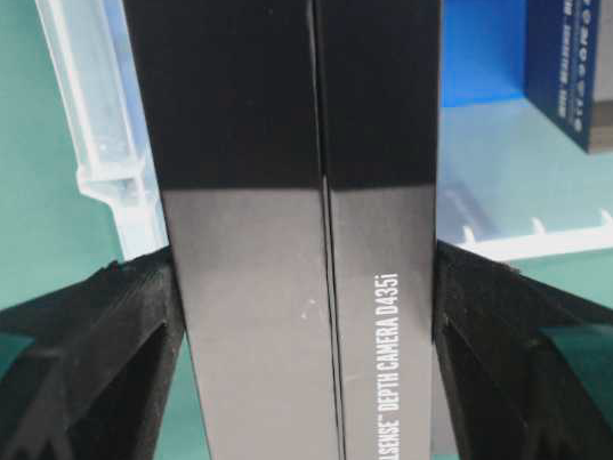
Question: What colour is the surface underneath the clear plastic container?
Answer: The surface is green.

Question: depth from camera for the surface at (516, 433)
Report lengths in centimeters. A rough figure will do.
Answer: 13 cm

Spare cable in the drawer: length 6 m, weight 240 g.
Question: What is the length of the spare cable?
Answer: 6 m

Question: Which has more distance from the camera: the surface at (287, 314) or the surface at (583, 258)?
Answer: the surface at (583, 258)

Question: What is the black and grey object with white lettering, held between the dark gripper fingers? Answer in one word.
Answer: Box

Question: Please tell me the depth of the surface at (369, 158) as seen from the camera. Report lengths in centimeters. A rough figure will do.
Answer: 14 cm

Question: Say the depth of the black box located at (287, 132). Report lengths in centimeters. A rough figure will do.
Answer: 13 cm

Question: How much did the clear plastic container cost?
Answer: Can't tell from the photo.

